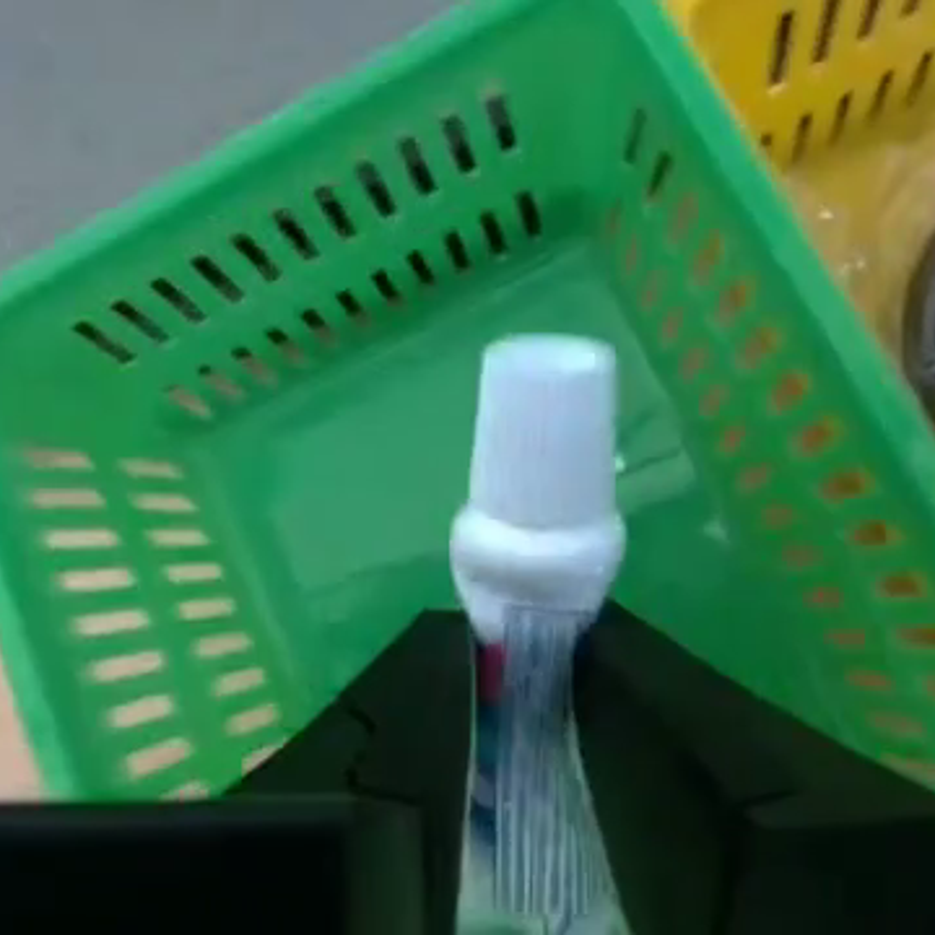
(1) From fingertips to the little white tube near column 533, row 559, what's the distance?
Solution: Close to 2.1 centimeters.
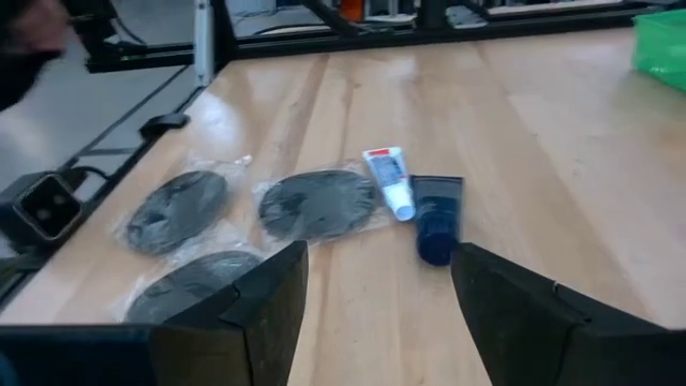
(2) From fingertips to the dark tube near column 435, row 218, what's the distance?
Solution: Close to 14.1 centimeters.
